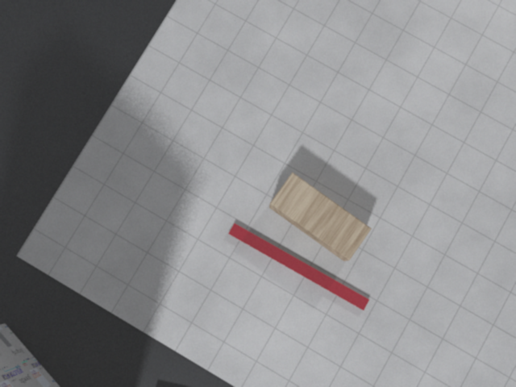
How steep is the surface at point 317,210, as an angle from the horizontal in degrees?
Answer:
around 0°
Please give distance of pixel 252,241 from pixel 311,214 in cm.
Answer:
around 5 centimeters
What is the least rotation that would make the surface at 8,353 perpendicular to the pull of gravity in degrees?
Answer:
around 90°
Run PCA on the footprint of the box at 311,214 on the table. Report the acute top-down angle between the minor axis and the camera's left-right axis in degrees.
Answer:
around 54°
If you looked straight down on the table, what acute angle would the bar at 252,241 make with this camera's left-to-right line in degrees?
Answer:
around 30°
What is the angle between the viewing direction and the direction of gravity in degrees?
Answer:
around 7°
